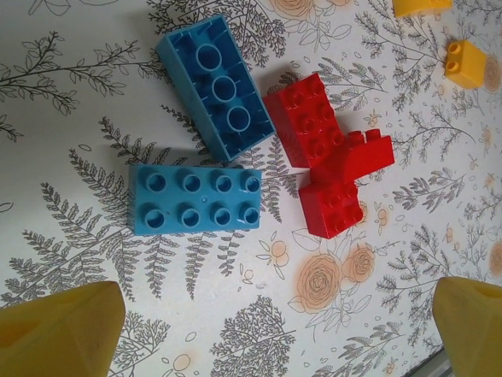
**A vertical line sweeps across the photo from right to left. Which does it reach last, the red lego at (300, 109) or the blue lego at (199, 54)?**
the blue lego

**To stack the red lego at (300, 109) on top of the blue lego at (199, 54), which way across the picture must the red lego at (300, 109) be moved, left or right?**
left

